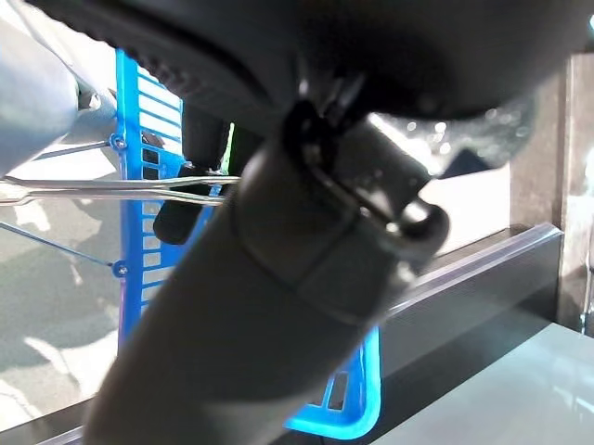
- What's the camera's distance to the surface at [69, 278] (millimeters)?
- About 454 millimeters.
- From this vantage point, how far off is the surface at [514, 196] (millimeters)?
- It's roughly 873 millimeters from the lens.
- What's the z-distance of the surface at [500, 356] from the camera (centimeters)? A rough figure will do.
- Approximately 77 centimeters.
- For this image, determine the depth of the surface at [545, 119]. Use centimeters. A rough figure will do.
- I'd estimate 74 centimeters.
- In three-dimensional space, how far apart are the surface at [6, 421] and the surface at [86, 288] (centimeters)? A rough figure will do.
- I'd say 25 centimeters.
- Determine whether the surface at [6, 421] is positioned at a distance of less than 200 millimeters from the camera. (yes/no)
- No
